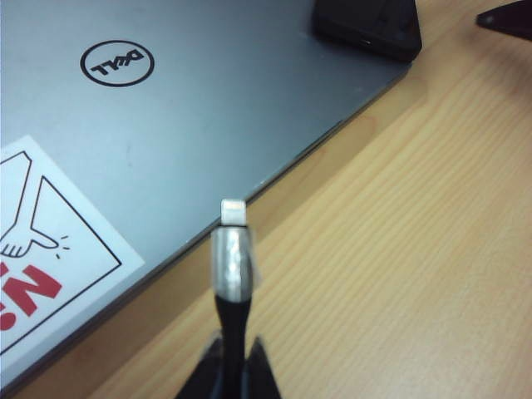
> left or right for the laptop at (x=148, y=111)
left
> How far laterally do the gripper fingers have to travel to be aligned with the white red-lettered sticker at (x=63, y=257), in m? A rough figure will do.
0.08m to the left
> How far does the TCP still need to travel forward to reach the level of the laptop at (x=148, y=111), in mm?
138mm
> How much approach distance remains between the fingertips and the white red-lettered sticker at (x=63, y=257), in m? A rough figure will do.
0.06m
